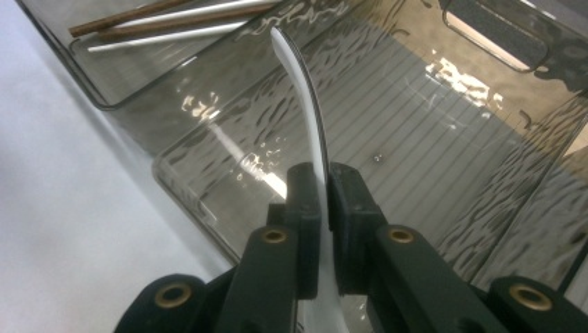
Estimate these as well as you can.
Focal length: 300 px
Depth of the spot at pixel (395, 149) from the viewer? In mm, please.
246
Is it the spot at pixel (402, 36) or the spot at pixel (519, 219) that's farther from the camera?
spot at pixel (402, 36)
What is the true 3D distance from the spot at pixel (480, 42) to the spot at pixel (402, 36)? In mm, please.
67
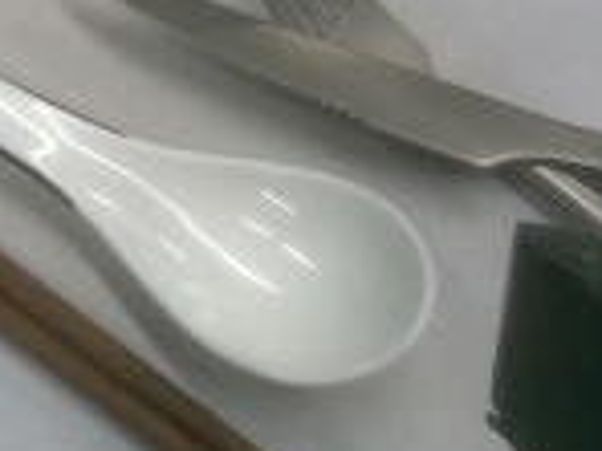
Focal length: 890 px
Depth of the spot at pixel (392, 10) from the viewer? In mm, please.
209
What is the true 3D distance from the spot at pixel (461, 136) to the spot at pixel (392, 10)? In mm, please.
39
